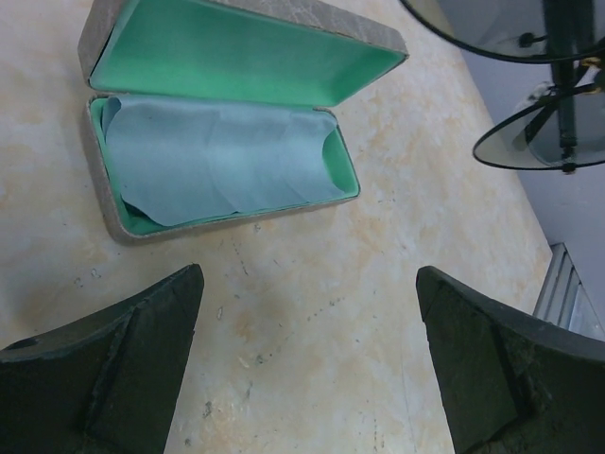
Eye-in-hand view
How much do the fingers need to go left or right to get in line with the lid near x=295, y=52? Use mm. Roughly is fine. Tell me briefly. 8 millimeters left.
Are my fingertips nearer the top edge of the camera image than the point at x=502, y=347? Yes.
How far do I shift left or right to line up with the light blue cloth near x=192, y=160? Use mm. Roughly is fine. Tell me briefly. Roughly 60 millimeters left for the light blue cloth near x=192, y=160.
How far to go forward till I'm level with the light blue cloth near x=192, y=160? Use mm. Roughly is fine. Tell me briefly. 64 millimeters more.
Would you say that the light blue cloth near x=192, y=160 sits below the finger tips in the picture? No.
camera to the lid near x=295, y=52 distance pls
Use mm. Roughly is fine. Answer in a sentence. The lid near x=295, y=52 sits about 176 millimeters away.
